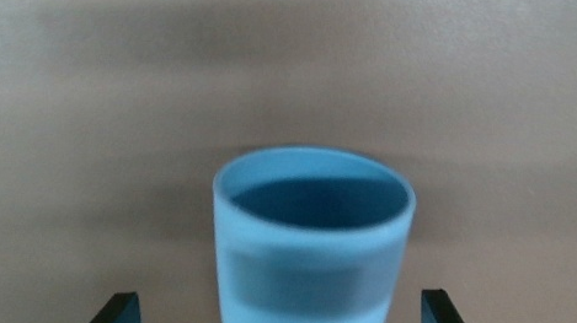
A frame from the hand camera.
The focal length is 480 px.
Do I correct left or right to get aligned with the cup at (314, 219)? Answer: right
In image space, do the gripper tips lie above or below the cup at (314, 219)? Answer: below
